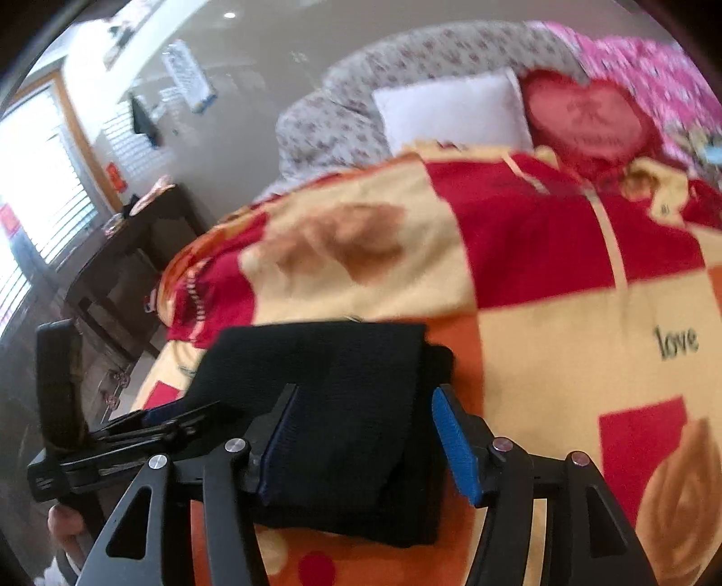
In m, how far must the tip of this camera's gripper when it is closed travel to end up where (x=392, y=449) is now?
0.030

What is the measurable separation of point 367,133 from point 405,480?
32.88 inches

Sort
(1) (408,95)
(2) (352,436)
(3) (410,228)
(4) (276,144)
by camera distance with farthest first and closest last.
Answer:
(4) (276,144)
(1) (408,95)
(3) (410,228)
(2) (352,436)

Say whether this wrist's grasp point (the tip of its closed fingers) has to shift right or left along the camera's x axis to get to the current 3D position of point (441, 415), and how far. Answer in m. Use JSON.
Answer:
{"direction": "right", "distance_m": 0.030}

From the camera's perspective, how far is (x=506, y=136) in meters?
0.485

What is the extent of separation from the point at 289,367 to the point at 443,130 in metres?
0.634

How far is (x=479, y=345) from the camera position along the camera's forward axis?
0.193 meters

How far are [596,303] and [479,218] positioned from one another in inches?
4.61

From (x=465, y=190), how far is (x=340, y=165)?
0.596 m

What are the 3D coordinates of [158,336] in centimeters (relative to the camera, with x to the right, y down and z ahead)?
(-148.9, 12.2, 163.2)

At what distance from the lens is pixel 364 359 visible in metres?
0.156

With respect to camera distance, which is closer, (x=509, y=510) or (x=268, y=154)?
(x=509, y=510)

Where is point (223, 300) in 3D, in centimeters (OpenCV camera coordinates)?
(-19.2, -2.6, 35.0)

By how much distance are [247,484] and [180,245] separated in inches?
81.99

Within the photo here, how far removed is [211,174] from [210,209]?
10.04 inches

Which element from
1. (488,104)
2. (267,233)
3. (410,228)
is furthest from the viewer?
(488,104)

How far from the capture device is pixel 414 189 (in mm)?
326

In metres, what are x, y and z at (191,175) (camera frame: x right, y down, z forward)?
(-1.025, -0.862, 1.265)

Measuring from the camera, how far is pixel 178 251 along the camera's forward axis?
5.476ft

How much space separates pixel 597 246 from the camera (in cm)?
15.7

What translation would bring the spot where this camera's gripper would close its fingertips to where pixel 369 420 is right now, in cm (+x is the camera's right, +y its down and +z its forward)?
(0.2, 1.5, 0.7)

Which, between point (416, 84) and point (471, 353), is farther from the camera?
point (416, 84)

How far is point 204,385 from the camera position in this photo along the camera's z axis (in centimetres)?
19.3

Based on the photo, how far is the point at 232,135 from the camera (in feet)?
3.467

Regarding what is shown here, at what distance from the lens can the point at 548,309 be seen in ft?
0.580

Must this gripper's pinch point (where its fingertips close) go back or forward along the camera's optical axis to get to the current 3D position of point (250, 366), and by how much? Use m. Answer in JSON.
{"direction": "forward", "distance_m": 0.057}

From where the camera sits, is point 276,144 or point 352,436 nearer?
point 352,436
